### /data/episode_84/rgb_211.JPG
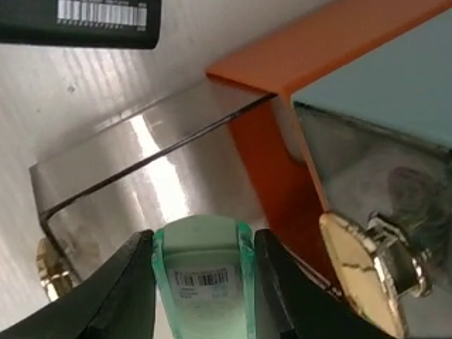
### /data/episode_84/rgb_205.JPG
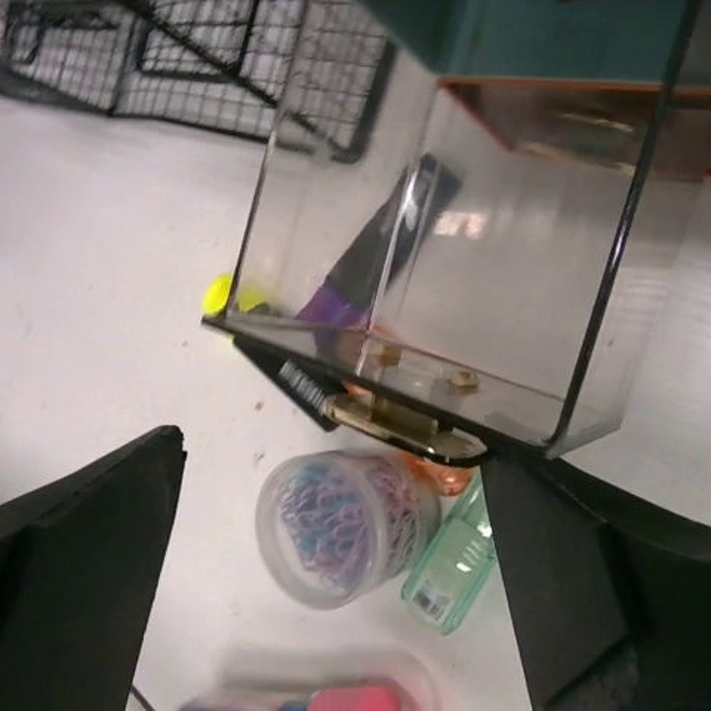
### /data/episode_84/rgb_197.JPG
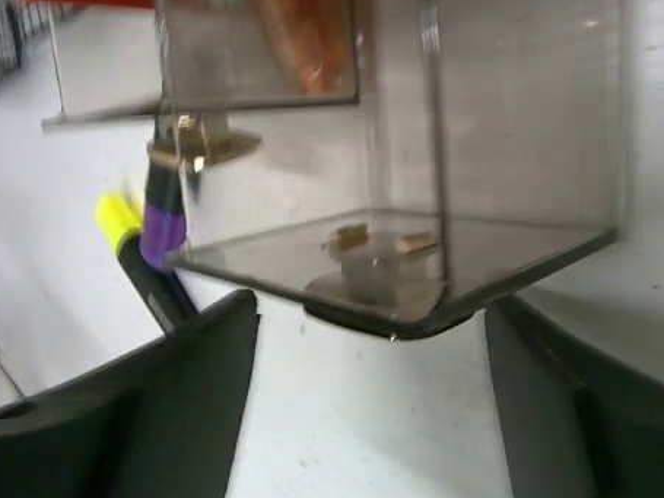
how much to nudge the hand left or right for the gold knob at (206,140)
left by 49 mm

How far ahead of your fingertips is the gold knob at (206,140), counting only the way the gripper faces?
47 mm

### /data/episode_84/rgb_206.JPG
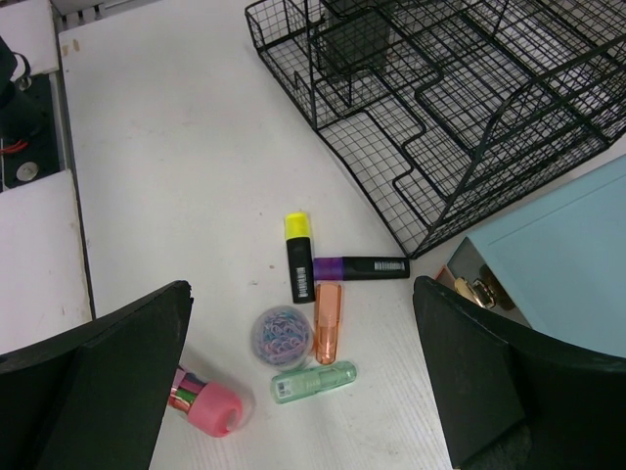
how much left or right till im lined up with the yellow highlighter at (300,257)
left by 10 mm

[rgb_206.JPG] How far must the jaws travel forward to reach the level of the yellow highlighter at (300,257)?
178 mm

